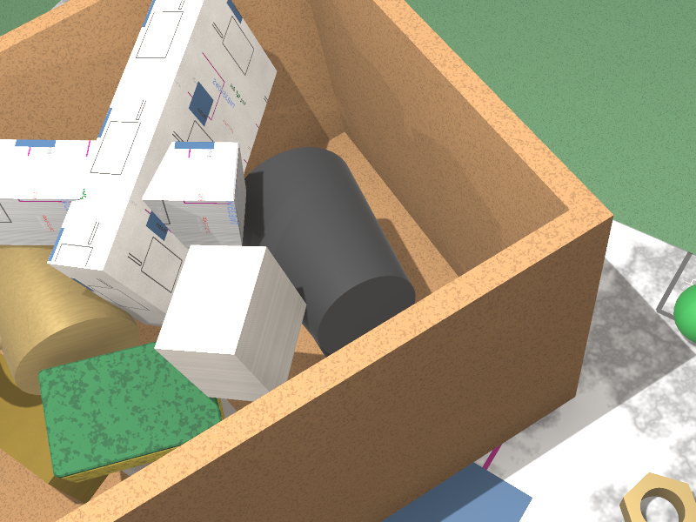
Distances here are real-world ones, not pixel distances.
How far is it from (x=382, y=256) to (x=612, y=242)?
0.745 feet

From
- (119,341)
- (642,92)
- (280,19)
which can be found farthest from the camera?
(642,92)

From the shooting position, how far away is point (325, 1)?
51.5 centimetres

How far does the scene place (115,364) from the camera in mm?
437

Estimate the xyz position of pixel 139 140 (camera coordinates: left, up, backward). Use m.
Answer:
(0.108, 0.062, -0.416)

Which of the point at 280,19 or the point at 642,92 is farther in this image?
the point at 642,92

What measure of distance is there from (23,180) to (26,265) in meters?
0.056

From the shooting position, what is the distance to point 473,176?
1.434ft

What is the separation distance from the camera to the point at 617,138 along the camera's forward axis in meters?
1.744

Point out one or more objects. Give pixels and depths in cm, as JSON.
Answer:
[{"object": "block", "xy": [232, 322], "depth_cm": 36.7}, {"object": "box", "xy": [153, 108], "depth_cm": 42.2}]

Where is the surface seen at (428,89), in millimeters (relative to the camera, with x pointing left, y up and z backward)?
(-43, 92, -428)

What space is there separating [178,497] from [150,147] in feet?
0.594

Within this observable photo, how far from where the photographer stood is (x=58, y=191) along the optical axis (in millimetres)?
413

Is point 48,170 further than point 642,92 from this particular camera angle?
No

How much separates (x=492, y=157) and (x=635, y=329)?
0.218 metres

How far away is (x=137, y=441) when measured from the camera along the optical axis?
1.392 ft

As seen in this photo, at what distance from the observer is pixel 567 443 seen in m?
0.515

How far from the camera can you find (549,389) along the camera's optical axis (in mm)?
486
